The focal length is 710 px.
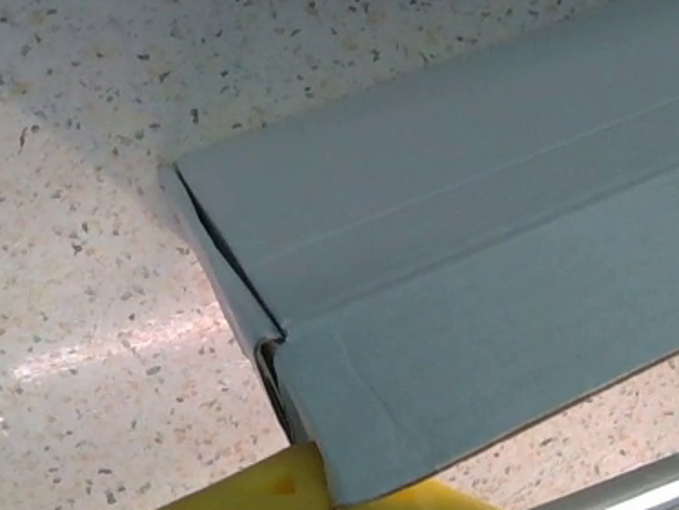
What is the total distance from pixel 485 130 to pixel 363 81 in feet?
0.273

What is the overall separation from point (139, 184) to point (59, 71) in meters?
0.038

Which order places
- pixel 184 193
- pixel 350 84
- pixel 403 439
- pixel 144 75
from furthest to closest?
pixel 350 84 > pixel 144 75 > pixel 184 193 > pixel 403 439

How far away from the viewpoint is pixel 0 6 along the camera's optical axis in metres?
0.182

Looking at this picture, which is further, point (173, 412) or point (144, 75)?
point (173, 412)

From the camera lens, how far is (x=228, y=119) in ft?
0.691

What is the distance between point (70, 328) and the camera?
0.214 m

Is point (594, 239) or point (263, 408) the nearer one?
point (594, 239)

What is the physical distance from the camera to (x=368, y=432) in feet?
0.274

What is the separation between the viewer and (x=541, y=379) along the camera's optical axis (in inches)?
3.47

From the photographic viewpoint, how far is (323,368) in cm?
8.8

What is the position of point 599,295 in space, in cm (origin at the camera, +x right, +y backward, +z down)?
(3.5, -9.5, 0.5)

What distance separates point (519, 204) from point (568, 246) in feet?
0.041

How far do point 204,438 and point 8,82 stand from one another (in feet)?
0.422

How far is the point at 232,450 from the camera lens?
24.6cm

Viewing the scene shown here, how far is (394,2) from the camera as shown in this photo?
0.216m

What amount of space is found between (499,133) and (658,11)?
9.9cm

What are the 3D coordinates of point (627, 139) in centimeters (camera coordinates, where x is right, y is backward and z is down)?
(4.9, -12.2, -2.0)

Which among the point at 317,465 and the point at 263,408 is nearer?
the point at 317,465

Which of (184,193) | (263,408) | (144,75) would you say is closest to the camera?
(184,193)

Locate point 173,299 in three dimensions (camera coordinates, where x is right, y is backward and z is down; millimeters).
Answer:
(-52, -222, 14)

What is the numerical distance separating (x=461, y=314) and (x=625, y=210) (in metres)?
0.031

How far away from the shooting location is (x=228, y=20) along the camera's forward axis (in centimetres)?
20.2
